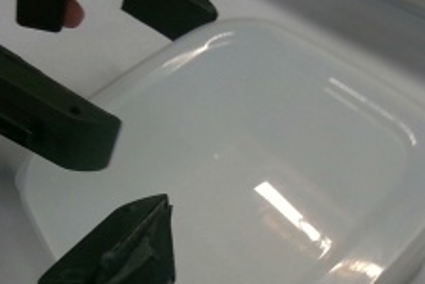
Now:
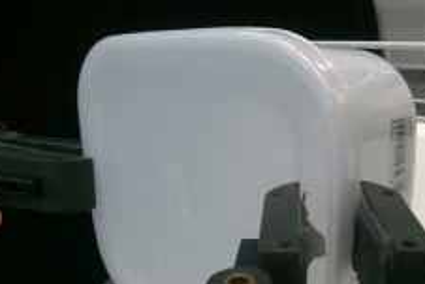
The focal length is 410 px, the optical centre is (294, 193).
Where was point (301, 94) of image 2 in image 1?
moved
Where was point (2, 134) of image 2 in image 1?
moved
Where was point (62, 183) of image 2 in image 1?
moved
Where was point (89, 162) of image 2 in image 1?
moved
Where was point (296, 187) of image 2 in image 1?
moved
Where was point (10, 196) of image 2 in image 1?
moved
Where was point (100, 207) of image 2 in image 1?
moved
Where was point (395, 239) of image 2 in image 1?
on the gripper
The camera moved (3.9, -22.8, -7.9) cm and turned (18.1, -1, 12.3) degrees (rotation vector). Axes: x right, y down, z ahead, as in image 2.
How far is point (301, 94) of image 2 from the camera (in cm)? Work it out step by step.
Same point in image 1: it moved, so can't triangulate
Estimated depth ≈ 10.1 cm
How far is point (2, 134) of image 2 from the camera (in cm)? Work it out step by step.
Same point in image 1: it moved, so can't triangulate
Estimated depth ≈ 19.0 cm
